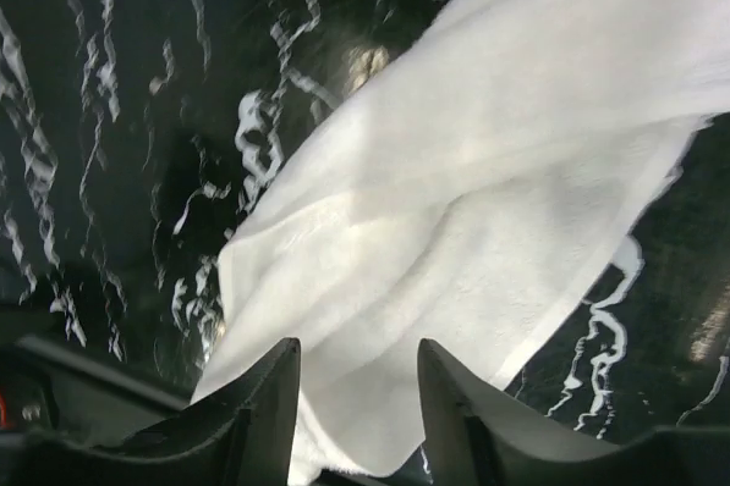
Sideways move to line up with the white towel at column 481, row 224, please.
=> 53 mm right.
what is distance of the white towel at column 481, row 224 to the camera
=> Roughly 208 mm.
